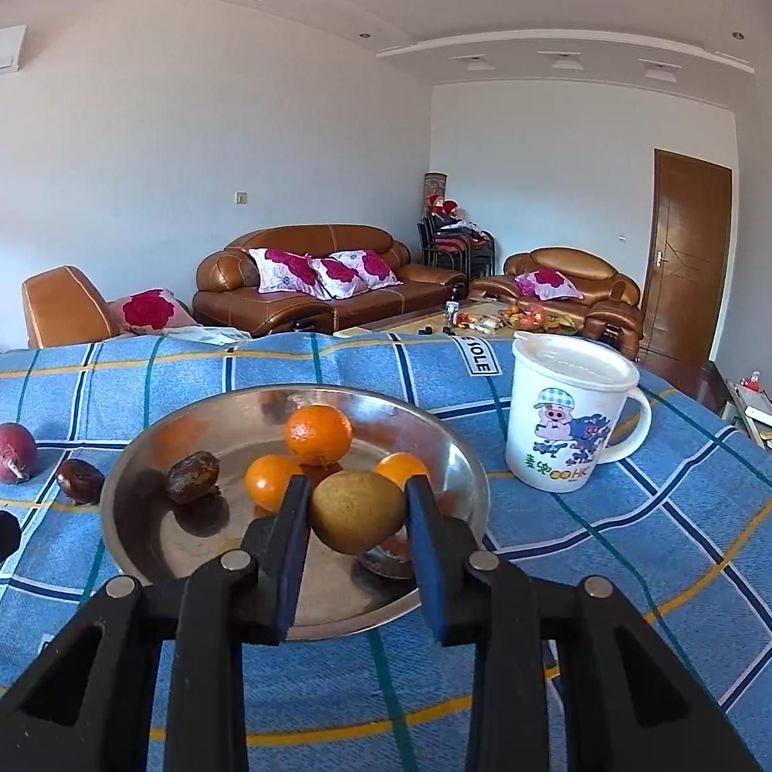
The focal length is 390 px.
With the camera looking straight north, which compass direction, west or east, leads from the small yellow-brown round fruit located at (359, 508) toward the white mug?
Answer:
east
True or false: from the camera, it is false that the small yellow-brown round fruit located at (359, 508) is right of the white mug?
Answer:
true
